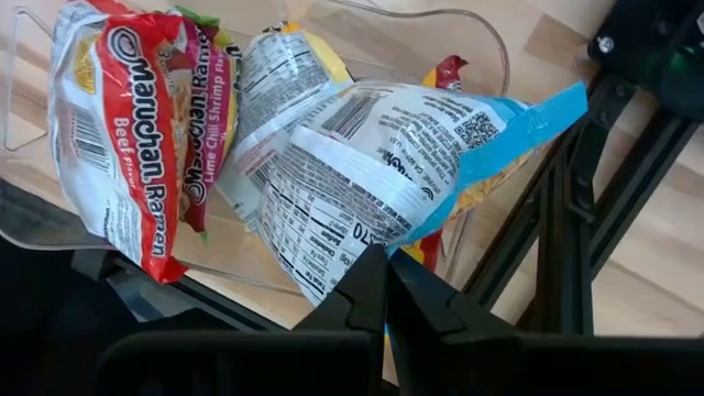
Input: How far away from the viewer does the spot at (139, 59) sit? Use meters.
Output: Roughly 0.150 meters
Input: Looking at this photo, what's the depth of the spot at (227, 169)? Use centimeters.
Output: Roughly 20.7 centimeters
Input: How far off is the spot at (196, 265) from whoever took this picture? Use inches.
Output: Roughly 12.1 inches
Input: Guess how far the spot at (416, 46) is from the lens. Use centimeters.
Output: Roughly 27.4 centimeters
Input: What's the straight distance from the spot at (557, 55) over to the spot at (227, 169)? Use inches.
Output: Roughly 10.1 inches
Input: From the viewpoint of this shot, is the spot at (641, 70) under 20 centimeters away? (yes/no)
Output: No
